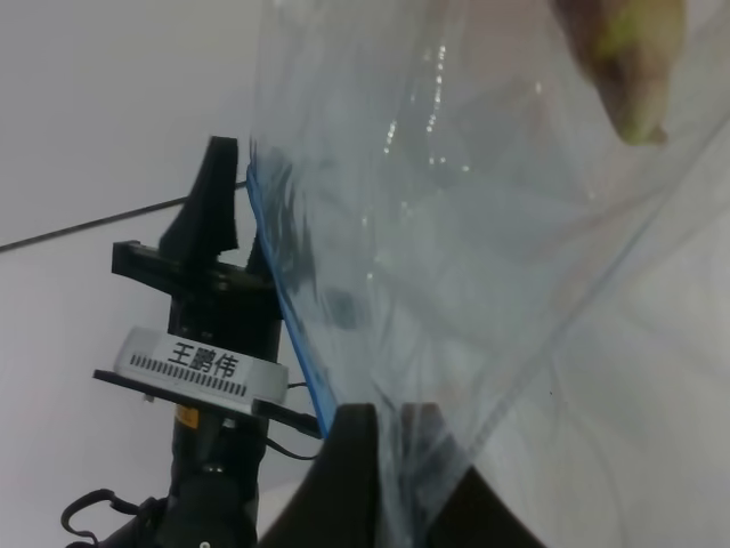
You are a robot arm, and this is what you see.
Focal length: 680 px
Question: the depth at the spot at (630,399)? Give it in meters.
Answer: Approximately 0.285 metres.

